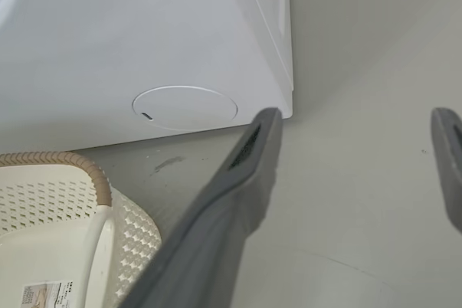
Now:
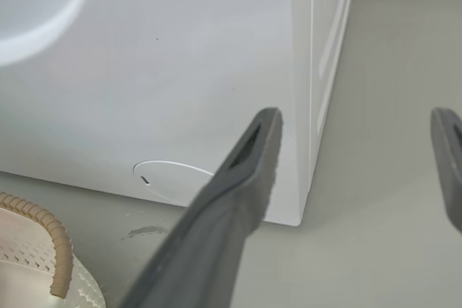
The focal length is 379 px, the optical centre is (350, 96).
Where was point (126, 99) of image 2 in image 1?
[97, 36]
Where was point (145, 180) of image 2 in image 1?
[147, 116]
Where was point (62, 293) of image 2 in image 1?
[108, 204]
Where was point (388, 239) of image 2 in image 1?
[372, 107]
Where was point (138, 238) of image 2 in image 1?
[163, 171]
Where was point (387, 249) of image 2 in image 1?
[373, 115]
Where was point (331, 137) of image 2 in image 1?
[301, 43]
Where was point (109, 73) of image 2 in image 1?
[72, 15]
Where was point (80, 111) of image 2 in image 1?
[64, 64]
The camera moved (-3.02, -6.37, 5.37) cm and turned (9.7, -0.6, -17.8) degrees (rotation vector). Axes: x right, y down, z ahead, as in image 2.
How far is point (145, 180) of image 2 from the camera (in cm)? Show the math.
Match in image 1: (147, 116)
Lens distortion: small
Corrected for the turn = (147, 116) rotated by (-9.7, 0.6, 17.8) degrees = (144, 117)
Shift in y = 117 - 180 = -63 px
Pixels from centre = 117 - 96 = 21 px
Depth = (focal length * move down - pixels from centre * move ahead) / shift = (379 * (-6.37) - 21 * 5.37) / (-63) = (-2414.23 - 112.77) / (-63) = -2527 / (-63) = 40.1 cm
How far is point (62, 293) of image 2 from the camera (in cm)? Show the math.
Match in image 1: (108, 204)
Lens distortion: too large to triangulate
Depth by eye: about 26.2 cm
